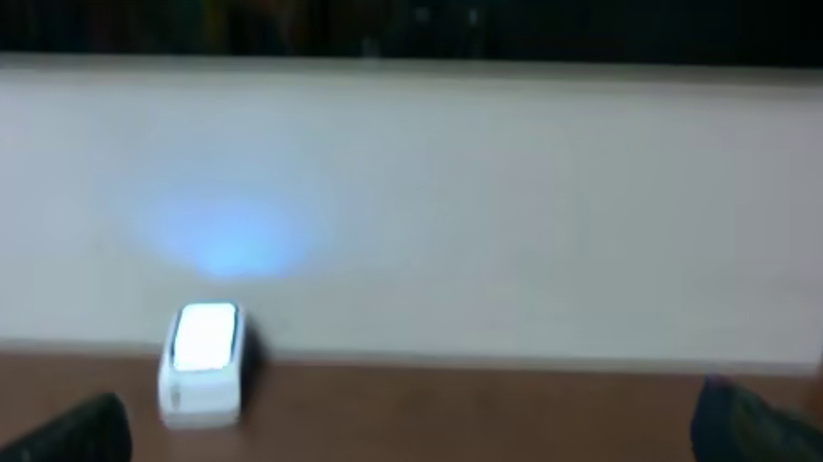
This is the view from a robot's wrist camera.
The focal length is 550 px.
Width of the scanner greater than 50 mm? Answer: Yes.
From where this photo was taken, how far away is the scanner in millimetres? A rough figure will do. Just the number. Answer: 600
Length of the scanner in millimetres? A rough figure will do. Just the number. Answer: 147
